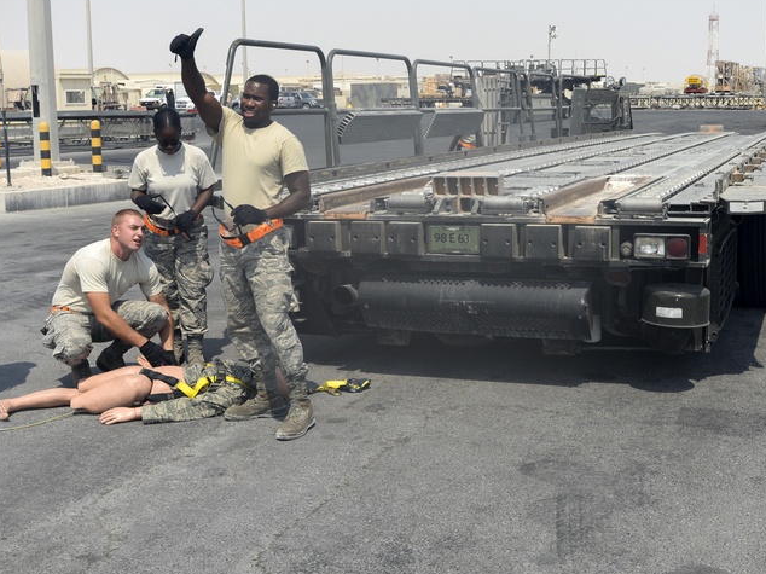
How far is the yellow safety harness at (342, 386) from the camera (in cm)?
591.0
